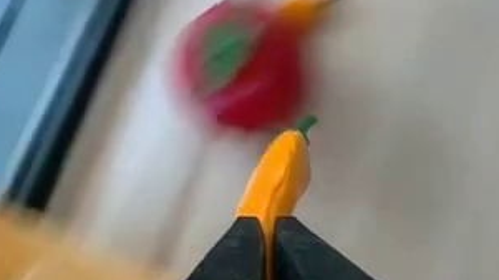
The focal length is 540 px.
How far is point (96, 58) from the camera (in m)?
0.347
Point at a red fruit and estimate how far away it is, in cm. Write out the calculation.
Pixel: (241, 67)
Endpoints: (178, 59), (303, 65)
Size in the image = sqrt((303 - 178)^2 + (65 - 59)^2) = 125 px
Real size ≈ 5.9 cm
Distance = focal length * real size / size in the image = 540 * 5.9 / 125 = 25.5 cm
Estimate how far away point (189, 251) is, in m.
0.281
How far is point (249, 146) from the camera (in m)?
0.289
